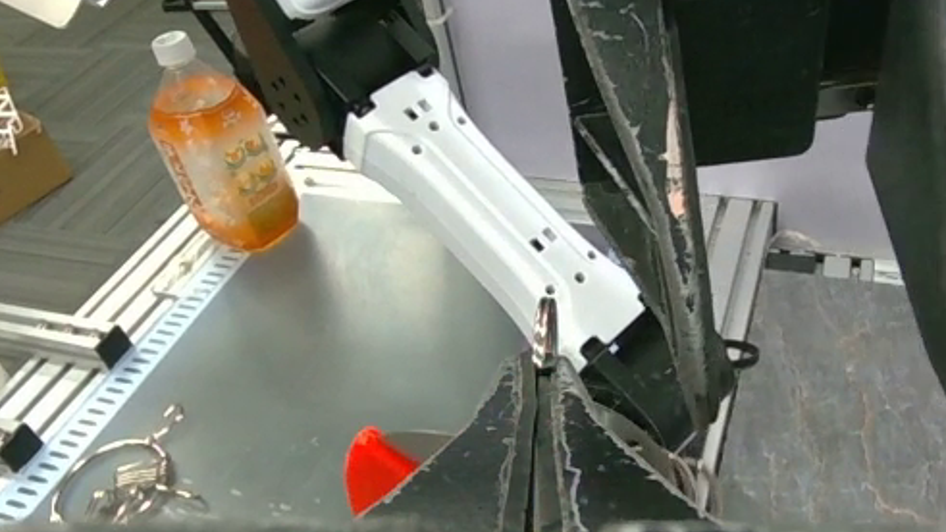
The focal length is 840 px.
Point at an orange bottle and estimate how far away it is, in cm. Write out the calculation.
Position in the image: (207, 120)
Endpoints: (164, 36), (269, 246)
Size in pixels = √((269 - 164)² + (246 - 36)²) = 235 px
True size ≈ 20.1 cm
Depth = focal length × true size / size in pixels = 840 × 20.1 / 235 = 71.8 cm
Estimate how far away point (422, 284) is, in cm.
72.0
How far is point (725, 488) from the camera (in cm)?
53.9
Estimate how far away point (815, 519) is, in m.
0.515
